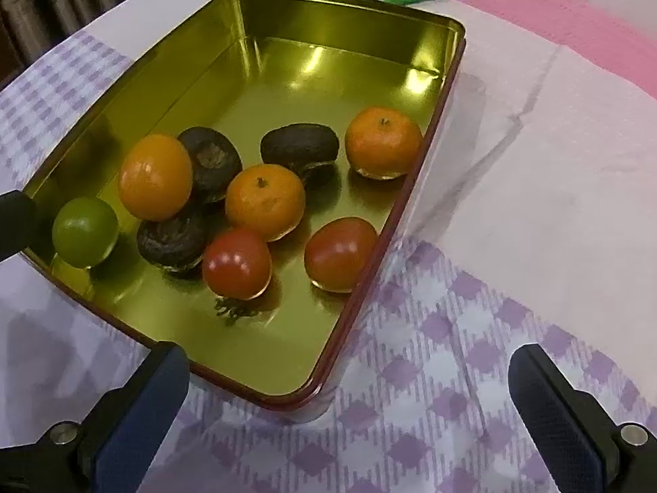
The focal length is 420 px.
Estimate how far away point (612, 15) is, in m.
0.345
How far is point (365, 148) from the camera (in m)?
0.198
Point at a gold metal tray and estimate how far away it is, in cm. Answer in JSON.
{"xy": [261, 60], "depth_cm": 27.7}
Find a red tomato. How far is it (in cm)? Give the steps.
Position in the image: (336, 254)
Opposite edges: (319, 287), (355, 217)
Size in pixels = √((355 − 319)² + (287 − 217)²) = 79 px
True size ≈ 3.3 cm
Distance = focal length × true size ÷ size in pixels = 420 × 3.3 ÷ 79 = 17.5 cm
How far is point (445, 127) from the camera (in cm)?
24.3
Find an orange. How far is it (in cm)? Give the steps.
Position in the image: (264, 196)
Opposite edges: (229, 183), (302, 216)
Size in pixels = √((302 − 229)² + (216 − 183)²) = 80 px
True size ≈ 3.7 cm
Distance = focal length × true size ÷ size in pixels = 420 × 3.7 ÷ 80 = 19.4 cm
